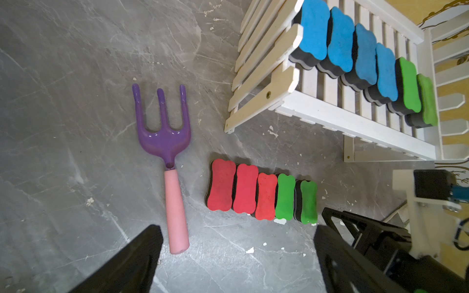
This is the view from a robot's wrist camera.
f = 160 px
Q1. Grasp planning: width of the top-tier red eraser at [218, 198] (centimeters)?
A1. 3.7 centimeters

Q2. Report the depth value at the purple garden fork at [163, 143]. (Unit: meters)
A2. 0.235 meters

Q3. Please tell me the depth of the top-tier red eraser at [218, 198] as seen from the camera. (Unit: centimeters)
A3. 24.2 centimeters

